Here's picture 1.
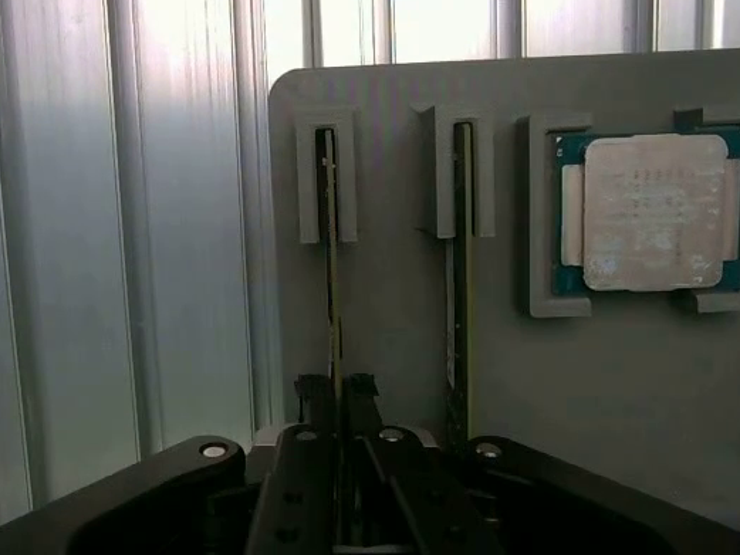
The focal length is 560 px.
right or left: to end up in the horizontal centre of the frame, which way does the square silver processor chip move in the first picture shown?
Left
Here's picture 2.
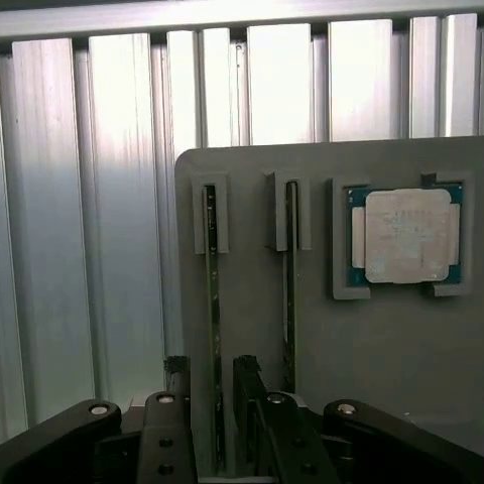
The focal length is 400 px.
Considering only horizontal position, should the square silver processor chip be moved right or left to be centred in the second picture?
Left
